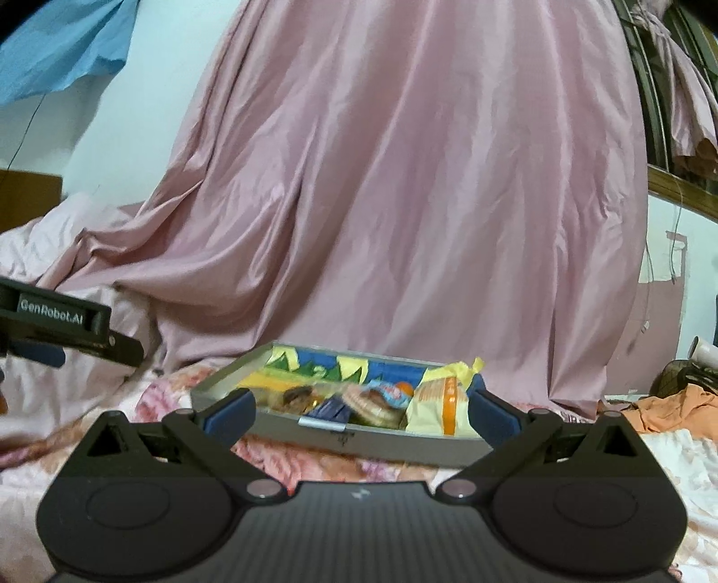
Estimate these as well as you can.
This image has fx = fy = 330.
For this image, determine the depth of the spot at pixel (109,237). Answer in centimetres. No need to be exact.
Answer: 48 centimetres
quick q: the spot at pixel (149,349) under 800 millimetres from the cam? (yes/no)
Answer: yes
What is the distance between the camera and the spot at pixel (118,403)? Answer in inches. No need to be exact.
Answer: 16 inches
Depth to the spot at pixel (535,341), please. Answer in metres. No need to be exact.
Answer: 0.65 metres
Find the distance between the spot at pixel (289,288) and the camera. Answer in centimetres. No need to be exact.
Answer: 62 centimetres
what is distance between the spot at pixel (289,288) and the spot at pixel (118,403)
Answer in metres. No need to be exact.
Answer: 0.38 metres
